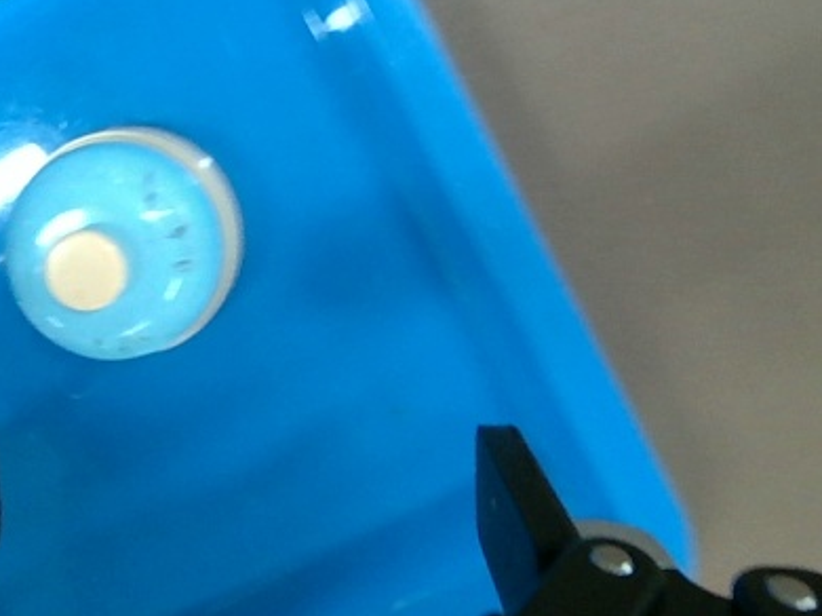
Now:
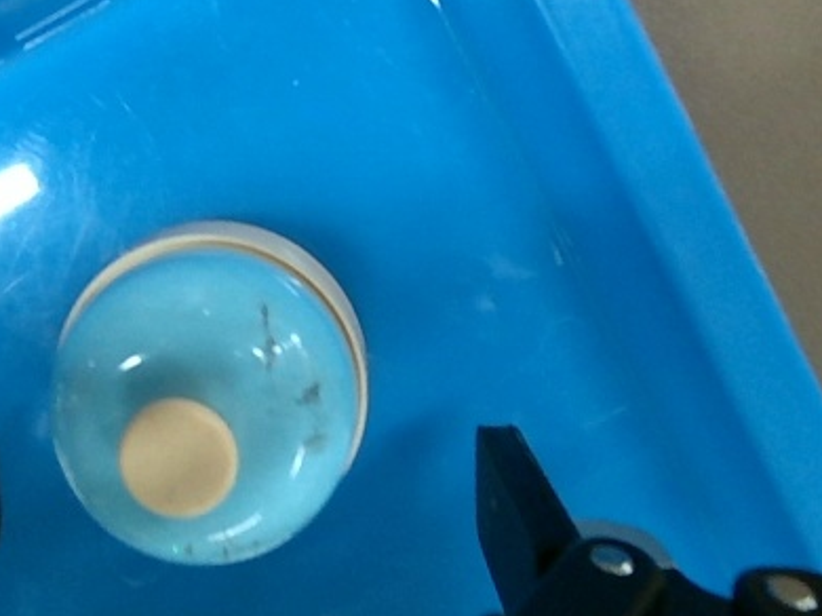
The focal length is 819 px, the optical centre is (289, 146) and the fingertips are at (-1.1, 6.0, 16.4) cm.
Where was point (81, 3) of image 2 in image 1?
out of view
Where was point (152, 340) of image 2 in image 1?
[72, 198]
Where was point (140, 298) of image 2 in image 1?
[65, 171]
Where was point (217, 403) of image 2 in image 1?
[114, 236]
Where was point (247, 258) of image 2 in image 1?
[142, 145]
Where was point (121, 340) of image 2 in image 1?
[51, 201]
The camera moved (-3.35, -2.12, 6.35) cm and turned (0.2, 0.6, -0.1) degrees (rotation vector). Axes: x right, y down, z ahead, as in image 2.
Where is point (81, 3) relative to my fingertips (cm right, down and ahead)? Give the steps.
In image 1: out of view, so can't triangulate
Depth ~ 16.7 cm
Right of the camera = (x - centre x) * depth / focal length = (81 - 289) * 16.7 / 819 = -4.2 cm
Down from the camera = (y - centre y) * depth / focal length = (3 - 146) * 16.7 / 819 = -2.9 cm
Offset = (right, down, depth) - fingertips = (-4.2, -2.9, 16.7) - (-1.1, 6.0, 16.4) = (-3.1, -8.9, 0.3) cm
Would the fingertips close on that exact spot? no
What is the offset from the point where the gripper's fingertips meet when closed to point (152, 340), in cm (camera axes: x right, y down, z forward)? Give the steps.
In image 1: (72, 198)
Lens distortion: small
Corrected for the turn = (72, 198) rotated by (-0.2, -0.6, 0.1) degrees = (63, 201)
Parallax in y = 201 - 340 = -139 px
Pixels from centre = 201 - 146 = 55 px
Depth = (focal length * move down - pixels from centre * move ahead) / parallax = (819 * (-2.12) - 55 * 6.35) / (-139) = (-1736.28 - 349.25) / (-139) = -2085.53 / (-139) = 15.0 cm
Right of the camera = (x - centre x) * depth / focal length = (152 - 289) * 15.0 / 819 = -2.5 cm
Down from the camera = (y - centre y) * depth / focal length = (340 - 146) * 15.0 / 819 = 3.6 cm
Offset = (right, down, depth) - fingertips = (-2.5, 3.6, 15.0) - (-1.1, 6.0, 16.4) = (-1.4, -2.4, -1.4) cm
Would the fingertips close on that exact spot? no
